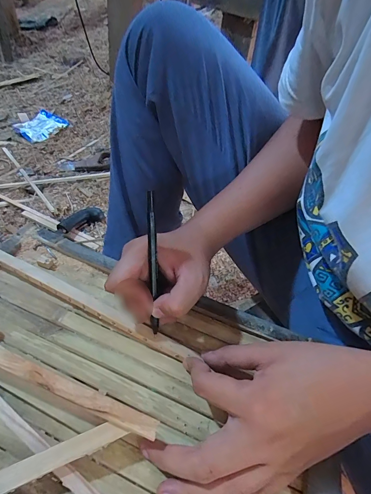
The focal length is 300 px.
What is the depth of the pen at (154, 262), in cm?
27.2
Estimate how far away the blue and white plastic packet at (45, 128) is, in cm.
116.7
